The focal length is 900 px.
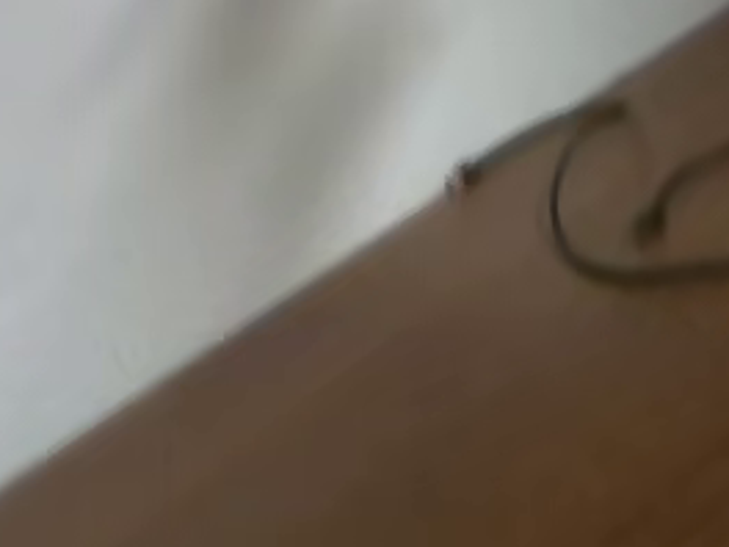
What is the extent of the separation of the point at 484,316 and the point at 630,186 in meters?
0.147

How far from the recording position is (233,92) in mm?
623

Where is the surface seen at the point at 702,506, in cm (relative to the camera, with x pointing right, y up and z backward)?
(12.7, -8.8, -32.8)

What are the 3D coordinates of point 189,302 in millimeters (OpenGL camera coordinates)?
(-122, -21, -636)

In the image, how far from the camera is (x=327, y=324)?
60.2 cm

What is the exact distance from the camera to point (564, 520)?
354 mm

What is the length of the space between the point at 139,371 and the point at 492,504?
0.327 meters

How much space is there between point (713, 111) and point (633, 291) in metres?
0.225

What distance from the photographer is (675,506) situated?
33.4 centimetres

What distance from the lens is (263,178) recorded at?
0.644 meters

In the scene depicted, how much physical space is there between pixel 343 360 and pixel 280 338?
0.081 metres

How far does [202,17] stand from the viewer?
605 mm

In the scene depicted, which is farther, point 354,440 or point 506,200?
point 506,200

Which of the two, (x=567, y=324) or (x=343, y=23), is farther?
(x=343, y=23)

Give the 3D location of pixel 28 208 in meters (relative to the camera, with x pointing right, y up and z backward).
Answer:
(-0.212, 0.041, -0.577)

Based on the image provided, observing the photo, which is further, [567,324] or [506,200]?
[506,200]

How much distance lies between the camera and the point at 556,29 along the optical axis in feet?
2.412

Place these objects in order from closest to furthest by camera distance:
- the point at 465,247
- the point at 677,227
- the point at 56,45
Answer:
the point at 677,227, the point at 56,45, the point at 465,247

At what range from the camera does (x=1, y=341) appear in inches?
22.98

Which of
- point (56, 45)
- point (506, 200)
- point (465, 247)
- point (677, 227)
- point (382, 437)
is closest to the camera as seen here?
point (382, 437)

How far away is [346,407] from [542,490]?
0.154 m

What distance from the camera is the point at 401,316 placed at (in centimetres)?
56.8

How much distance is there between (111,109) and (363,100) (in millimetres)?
181
